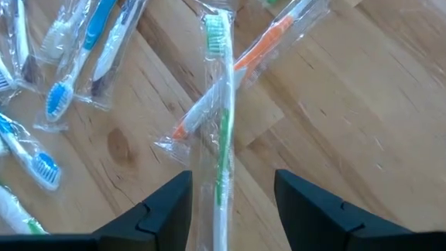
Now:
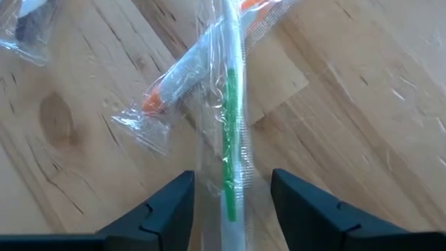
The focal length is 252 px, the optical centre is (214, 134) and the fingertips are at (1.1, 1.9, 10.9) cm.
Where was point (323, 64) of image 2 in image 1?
[294, 102]
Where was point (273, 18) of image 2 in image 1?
[258, 73]
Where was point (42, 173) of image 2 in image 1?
[110, 182]
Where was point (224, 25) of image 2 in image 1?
[222, 81]
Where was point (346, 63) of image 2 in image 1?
[310, 100]
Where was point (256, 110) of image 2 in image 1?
[249, 135]
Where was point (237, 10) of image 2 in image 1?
[232, 70]
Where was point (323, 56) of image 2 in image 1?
[294, 97]
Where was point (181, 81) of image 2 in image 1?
[197, 118]
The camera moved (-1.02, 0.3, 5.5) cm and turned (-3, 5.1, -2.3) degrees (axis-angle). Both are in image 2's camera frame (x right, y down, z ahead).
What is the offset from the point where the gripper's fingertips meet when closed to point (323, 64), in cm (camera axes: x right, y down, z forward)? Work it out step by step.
Match in image 1: (294, 102)
Lens distortion: small
With the camera's turn undone = (294, 102) rotated by (3, -5.1, 2.3) degrees = (272, 92)
Shift in x = 272 - 323 = -51 px
Pixels from centre = 272 - 214 = 58 px
Depth = (focal length * move right - pixels from centre * move ahead) / shift = (252 * (-1.02) - 58 * 5.5) / (-51) = (-257.04 - 319) / (-51) = -576.04 / (-51) = 11.3 cm
Right of the camera = (x - centre x) * depth / focal length = (323 - 214) * 11.3 / 252 = 4.9 cm
Down from the camera = (y - centre y) * depth / focal length = (64 - 134) * 11.3 / 252 = -3.1 cm
Offset = (right, down, depth) - fingertips = (4.9, -3.1, 11.3) - (1.1, 1.9, 10.9) = (3.8, -5.0, 0.4) cm
Between the fingers? no
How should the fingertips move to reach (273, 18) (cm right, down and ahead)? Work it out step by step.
Match in image 1: (258, 73)
Lens distortion: small
With the camera's turn undone = (258, 73) rotated by (3, -5.1, 2.3) degrees = (238, 61)
Shift in y = 61 - 18 = 43 px
Pixels from centre = 61 - 134 = -73 px
Depth = (focal length * move down - pixels from centre * move ahead) / shift = (252 * 0.3 - (-73) * 5.5) / 43 = (75.6 - (-401.5)) / 43 = 477.1 / 43 = 11.1 cm
Right of the camera = (x - centre x) * depth / focal length = (273 - 214) * 11.1 / 252 = 2.6 cm
Down from the camera = (y - centre y) * depth / focal length = (18 - 134) * 11.1 / 252 = -5.1 cm
Offset = (right, down, depth) - fingertips = (2.6, -5.1, 11.1) - (1.1, 1.9, 10.9) = (1.5, -7.0, 0.2) cm
Between the fingers? no
